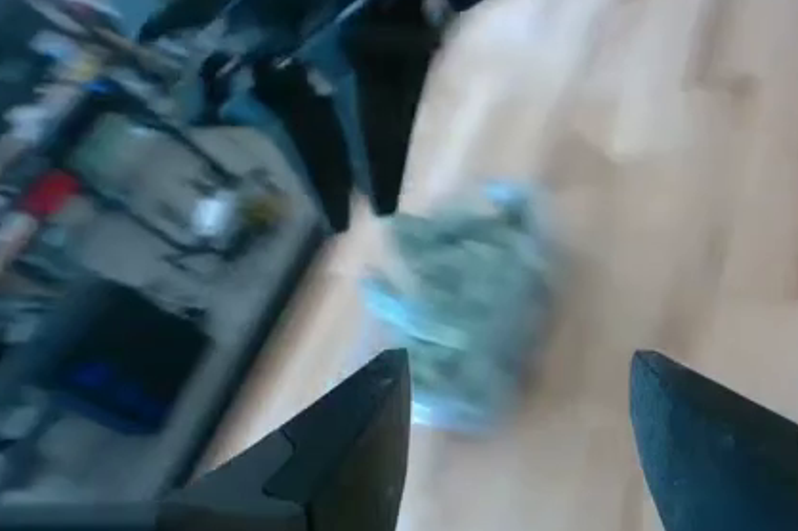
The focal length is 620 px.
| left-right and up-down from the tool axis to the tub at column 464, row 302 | 1 cm left, 7 cm down |
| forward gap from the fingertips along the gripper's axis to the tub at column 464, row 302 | 19 cm |
